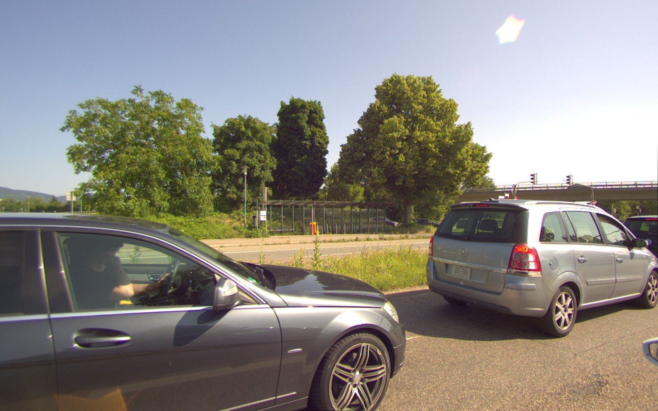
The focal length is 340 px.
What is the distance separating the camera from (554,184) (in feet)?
212

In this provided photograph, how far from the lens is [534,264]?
12.9 feet

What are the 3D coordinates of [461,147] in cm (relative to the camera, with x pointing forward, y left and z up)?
(2848, -1097, 489)

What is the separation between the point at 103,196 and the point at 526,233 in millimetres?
25094

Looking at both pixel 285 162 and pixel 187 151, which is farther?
pixel 285 162

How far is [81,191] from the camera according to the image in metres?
22.4

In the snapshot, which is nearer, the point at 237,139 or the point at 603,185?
the point at 237,139

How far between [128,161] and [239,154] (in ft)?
27.8

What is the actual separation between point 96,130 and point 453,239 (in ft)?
82.4

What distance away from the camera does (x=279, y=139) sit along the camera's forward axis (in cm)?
3293

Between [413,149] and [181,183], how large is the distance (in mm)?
19358

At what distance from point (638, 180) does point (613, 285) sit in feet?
257

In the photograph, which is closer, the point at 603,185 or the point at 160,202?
the point at 160,202

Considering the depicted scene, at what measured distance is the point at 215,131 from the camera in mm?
29520

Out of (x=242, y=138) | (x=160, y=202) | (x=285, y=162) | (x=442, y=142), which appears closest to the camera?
(x=160, y=202)

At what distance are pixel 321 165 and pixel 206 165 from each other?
11.5 meters

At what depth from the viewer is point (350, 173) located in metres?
31.5

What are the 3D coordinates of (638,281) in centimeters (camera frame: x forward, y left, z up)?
(530, -482, -111)

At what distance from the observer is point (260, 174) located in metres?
29.5

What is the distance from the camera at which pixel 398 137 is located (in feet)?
93.5

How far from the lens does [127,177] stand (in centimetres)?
2295

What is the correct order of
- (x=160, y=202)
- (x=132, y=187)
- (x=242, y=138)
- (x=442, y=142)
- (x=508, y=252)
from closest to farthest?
(x=508, y=252), (x=132, y=187), (x=160, y=202), (x=442, y=142), (x=242, y=138)

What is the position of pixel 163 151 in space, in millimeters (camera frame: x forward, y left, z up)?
(23893, 11862, 3834)
